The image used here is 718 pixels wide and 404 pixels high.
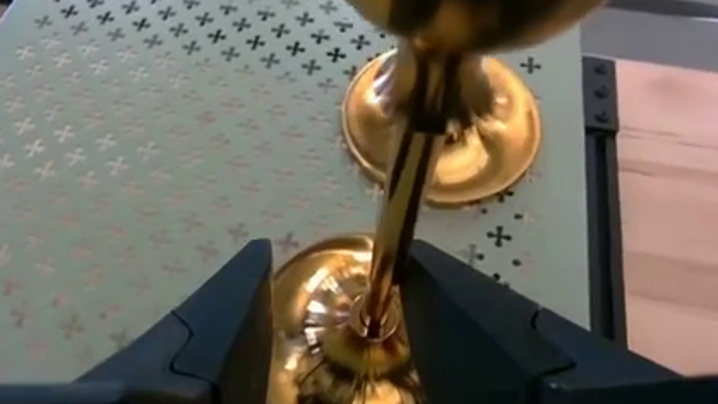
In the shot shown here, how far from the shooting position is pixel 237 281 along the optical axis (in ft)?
0.275

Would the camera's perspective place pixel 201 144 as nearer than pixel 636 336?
Yes

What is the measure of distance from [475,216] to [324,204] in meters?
0.049

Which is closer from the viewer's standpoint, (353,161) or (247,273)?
(247,273)

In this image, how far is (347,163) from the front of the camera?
194 millimetres

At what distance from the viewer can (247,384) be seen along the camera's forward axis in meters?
0.074

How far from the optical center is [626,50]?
63.64 inches

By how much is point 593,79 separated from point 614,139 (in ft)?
0.143

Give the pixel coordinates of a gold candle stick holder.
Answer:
(388, 238)

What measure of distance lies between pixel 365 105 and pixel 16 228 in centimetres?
12.5

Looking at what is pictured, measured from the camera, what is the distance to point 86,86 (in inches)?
7.86

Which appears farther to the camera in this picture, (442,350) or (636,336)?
(636,336)

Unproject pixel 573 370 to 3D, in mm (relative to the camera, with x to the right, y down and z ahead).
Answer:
(23, 18, 64)

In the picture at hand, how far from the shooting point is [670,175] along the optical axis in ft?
1.256

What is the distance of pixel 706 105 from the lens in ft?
1.360

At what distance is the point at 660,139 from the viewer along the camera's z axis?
0.396 m

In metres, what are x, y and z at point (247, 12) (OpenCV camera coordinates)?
(-0.046, -0.078, 0.223)

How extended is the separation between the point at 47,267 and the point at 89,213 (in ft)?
0.072
